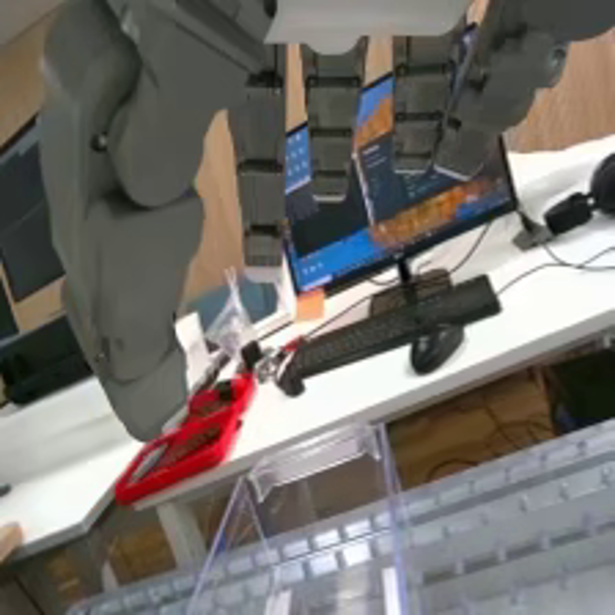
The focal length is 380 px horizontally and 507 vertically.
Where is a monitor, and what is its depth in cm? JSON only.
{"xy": [385, 215], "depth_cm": 91.1}
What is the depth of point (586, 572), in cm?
19.7
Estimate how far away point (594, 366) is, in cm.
87.0
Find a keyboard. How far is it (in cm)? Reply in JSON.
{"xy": [476, 300], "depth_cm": 70.0}
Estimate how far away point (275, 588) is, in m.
0.255
